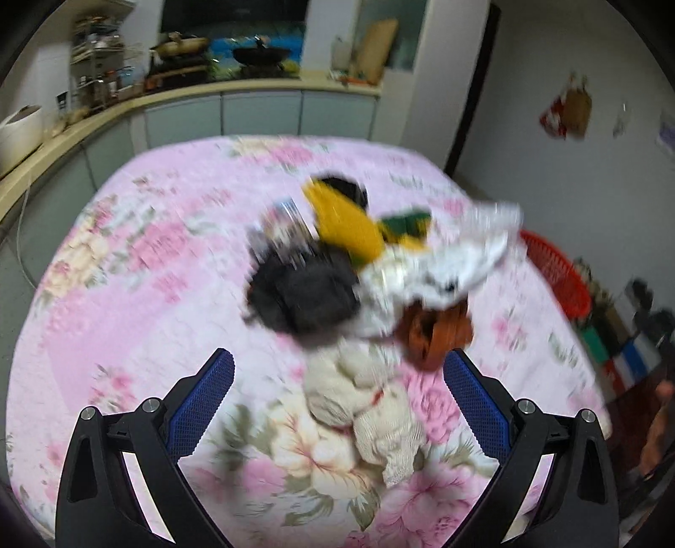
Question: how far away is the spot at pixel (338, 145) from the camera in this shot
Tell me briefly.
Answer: Approximately 47.4cm.

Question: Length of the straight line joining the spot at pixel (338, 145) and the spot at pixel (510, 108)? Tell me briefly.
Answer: 217.0cm

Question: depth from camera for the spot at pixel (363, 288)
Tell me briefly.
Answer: Approximately 17.6cm.

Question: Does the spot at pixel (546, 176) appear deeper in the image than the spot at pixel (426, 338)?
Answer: Yep

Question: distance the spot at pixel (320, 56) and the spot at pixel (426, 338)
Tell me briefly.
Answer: I'd say 181.1cm.

